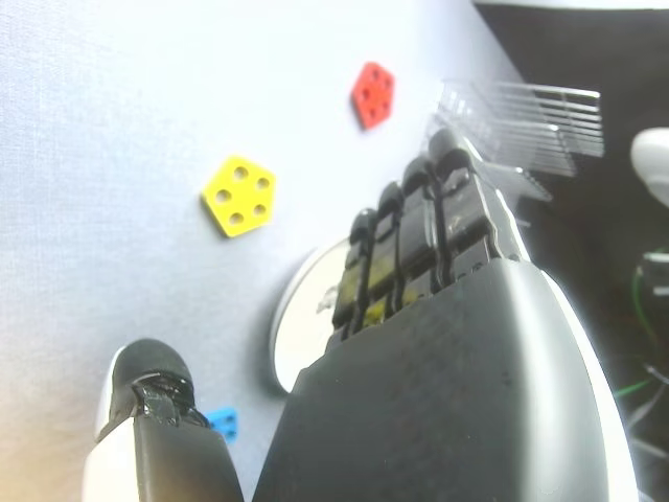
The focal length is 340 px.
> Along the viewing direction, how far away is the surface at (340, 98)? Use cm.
Somewhere near 28.7 cm.
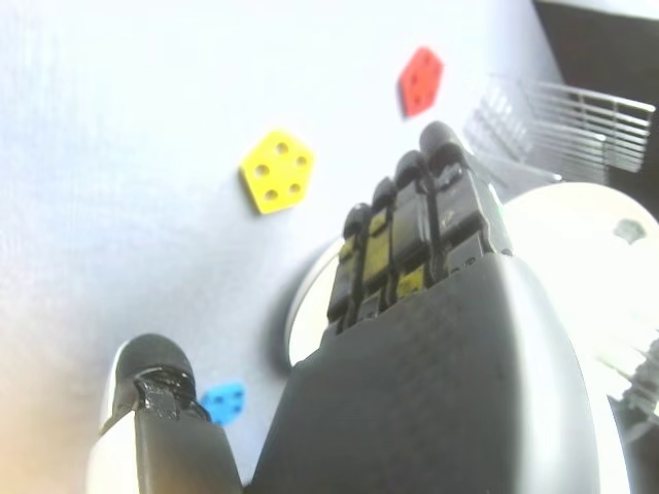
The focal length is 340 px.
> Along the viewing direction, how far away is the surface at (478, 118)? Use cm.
Somewhere near 40.5 cm.
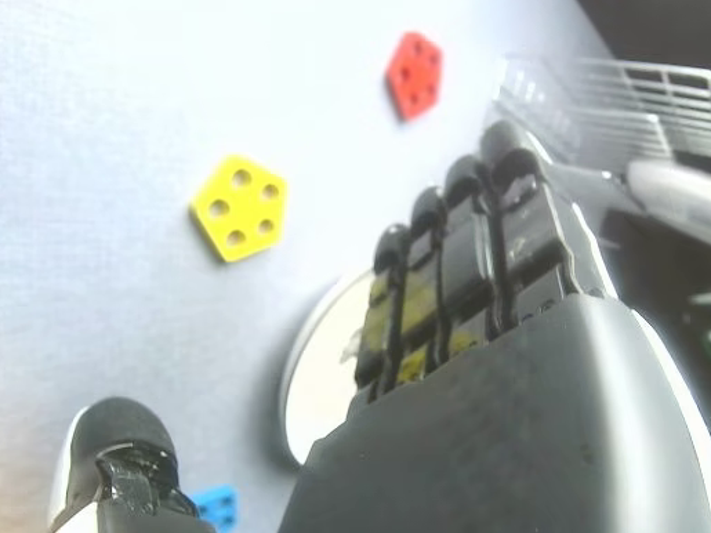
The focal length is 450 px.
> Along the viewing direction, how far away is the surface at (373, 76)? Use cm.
Somewhere near 30.0 cm.
